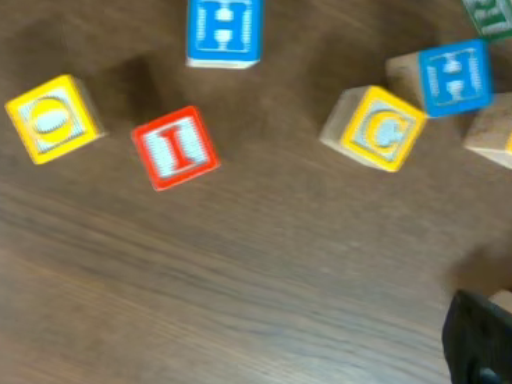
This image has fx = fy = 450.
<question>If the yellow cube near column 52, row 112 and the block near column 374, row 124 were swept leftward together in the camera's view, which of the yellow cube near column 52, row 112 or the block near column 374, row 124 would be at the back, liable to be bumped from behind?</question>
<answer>The block</answer>
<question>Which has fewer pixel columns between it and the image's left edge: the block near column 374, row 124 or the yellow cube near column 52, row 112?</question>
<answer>The yellow cube</answer>
